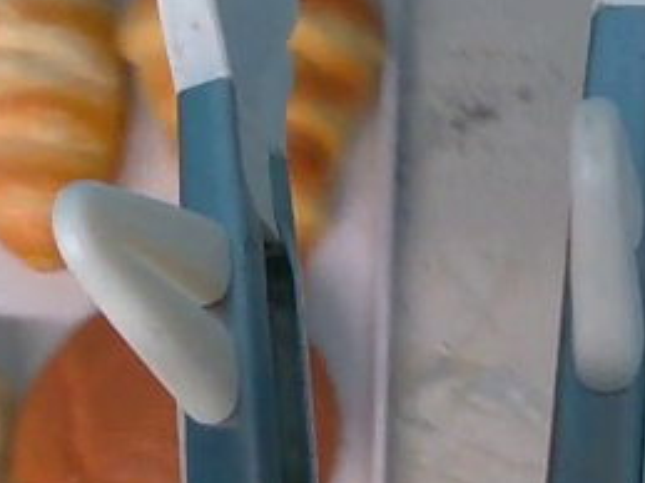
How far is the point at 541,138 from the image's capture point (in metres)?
0.333

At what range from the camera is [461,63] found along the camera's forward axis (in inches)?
13.59

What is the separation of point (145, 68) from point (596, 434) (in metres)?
0.258

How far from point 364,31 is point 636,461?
25.0 centimetres

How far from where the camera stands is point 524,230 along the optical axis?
32.3cm

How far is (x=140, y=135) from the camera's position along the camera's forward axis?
0.341 metres

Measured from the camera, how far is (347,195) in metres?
0.328

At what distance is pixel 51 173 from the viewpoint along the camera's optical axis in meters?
0.309

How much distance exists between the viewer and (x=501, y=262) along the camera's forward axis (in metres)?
0.320

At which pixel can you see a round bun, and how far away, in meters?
(108, 464), 0.259 meters

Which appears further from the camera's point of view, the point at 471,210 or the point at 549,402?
the point at 471,210

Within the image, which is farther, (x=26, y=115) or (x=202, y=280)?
(x=26, y=115)

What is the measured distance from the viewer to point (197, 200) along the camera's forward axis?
10.0cm

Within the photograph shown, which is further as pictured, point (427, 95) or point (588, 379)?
point (427, 95)

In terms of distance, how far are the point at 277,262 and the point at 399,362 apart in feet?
0.712

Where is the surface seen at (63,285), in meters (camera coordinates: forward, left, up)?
(0.328, 0.084, -0.015)

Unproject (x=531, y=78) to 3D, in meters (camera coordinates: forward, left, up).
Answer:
(0.341, -0.073, 0.056)

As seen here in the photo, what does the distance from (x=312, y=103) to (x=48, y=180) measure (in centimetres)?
8.4
